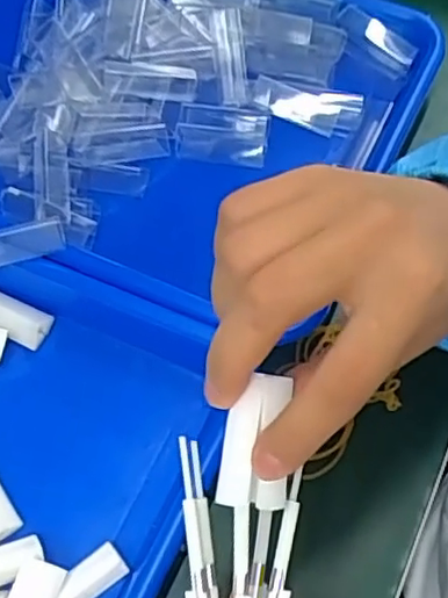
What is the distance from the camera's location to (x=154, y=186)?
0.446m

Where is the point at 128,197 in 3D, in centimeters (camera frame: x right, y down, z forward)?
(-5.8, -6.0, 44.5)

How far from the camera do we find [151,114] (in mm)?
441

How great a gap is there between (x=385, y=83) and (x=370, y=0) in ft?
0.188

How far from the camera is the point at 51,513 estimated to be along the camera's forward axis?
34.5 centimetres

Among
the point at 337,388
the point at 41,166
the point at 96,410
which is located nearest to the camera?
the point at 337,388

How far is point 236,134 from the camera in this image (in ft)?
1.455

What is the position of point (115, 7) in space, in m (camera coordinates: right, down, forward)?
(-0.070, -0.190, 0.491)

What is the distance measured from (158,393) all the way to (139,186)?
13.6cm

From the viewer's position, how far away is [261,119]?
43.8 centimetres

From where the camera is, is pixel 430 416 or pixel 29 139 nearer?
pixel 430 416

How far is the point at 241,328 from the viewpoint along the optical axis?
20.9 cm

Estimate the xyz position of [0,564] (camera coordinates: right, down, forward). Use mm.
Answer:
(-101, 120, 313)

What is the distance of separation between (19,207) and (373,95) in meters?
0.224

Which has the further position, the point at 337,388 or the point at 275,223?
the point at 275,223

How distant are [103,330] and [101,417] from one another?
0.156 ft

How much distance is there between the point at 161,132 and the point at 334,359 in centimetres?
27.8

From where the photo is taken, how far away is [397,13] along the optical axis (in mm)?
458

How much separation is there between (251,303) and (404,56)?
30.7cm

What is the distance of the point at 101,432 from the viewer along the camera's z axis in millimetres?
370

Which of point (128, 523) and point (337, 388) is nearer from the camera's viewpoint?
point (337, 388)

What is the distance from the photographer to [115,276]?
38.2cm

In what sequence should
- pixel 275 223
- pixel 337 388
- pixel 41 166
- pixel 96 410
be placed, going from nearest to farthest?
1. pixel 337 388
2. pixel 275 223
3. pixel 96 410
4. pixel 41 166
